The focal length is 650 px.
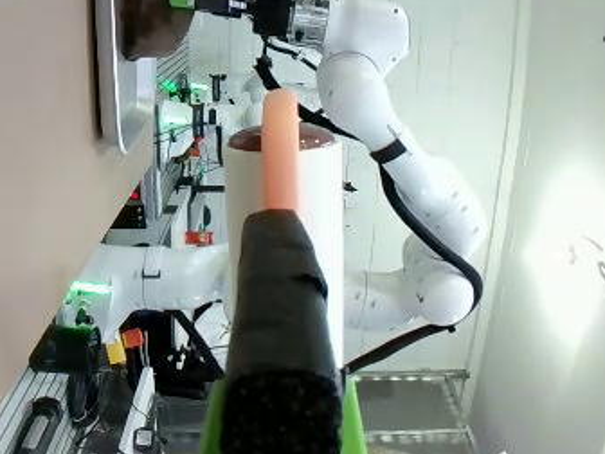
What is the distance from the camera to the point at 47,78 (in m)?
0.60

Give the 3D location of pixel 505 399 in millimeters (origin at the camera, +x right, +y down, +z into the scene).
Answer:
(1335, 1116, 4043)

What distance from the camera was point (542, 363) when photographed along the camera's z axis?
3523 millimetres

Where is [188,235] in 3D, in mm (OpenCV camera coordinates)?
(-441, 32, 2505)

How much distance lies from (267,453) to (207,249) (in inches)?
41.74

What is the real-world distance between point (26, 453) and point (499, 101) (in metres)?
3.74

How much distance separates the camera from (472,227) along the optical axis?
3.304 ft

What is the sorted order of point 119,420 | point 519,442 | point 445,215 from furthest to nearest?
point 519,442 > point 119,420 > point 445,215

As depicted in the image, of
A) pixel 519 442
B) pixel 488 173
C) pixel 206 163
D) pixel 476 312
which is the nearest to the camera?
pixel 206 163

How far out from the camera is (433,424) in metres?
4.42

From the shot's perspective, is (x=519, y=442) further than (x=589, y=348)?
Yes

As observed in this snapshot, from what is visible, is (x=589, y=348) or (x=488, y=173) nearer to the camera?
(x=589, y=348)

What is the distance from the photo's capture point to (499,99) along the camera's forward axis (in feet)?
13.14

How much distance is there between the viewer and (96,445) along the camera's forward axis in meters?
1.18

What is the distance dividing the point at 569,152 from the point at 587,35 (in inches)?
24.55

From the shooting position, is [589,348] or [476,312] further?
[476,312]

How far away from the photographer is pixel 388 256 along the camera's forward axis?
166.16 inches

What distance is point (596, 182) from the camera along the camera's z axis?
2972 mm

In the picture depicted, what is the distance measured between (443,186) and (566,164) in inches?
104.22

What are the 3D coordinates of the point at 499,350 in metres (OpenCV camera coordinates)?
(1.330, 0.823, 4.209)

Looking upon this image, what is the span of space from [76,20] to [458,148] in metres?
3.69

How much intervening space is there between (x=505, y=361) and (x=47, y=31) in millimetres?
4031

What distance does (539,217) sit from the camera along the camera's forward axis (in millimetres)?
3687
